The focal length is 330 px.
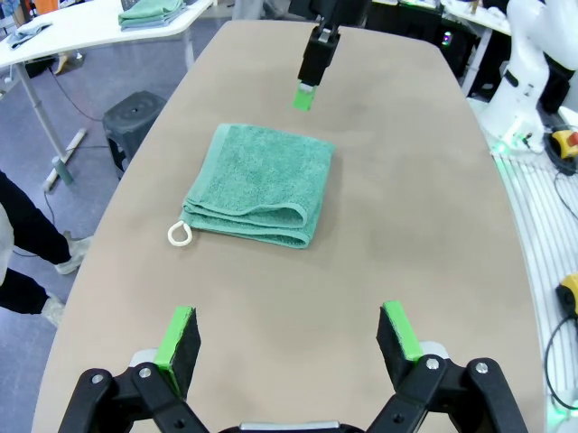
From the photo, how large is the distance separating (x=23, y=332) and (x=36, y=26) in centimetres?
133.3

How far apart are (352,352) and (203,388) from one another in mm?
154

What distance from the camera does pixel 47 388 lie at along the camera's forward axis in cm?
26.1

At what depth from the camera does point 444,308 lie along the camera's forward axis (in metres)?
0.340

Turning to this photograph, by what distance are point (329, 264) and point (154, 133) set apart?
1.154 feet

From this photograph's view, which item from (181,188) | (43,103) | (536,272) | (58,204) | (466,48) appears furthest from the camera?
(43,103)

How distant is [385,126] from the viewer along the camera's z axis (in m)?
0.519

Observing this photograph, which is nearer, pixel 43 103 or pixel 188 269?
pixel 188 269

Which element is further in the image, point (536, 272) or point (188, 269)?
point (536, 272)

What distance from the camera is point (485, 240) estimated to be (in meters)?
0.397

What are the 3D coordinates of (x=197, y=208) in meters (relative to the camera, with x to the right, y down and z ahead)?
(-0.114, -0.017, 0.401)

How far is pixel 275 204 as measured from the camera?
40.1cm

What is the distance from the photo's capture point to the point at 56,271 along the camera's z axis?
4.042 feet

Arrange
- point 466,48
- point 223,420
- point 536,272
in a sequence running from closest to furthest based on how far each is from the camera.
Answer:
point 223,420
point 536,272
point 466,48

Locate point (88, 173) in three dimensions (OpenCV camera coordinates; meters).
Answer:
(-1.113, -0.274, 1.589)

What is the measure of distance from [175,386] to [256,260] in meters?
0.276

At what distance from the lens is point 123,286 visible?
0.342 meters

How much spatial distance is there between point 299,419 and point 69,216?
1.629m

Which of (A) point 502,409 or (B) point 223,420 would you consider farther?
(B) point 223,420

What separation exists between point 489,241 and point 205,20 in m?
3.257

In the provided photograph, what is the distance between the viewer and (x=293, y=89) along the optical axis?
570mm

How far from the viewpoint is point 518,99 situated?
62.7 cm

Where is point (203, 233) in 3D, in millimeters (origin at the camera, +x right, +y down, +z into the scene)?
(-102, 13, 389)
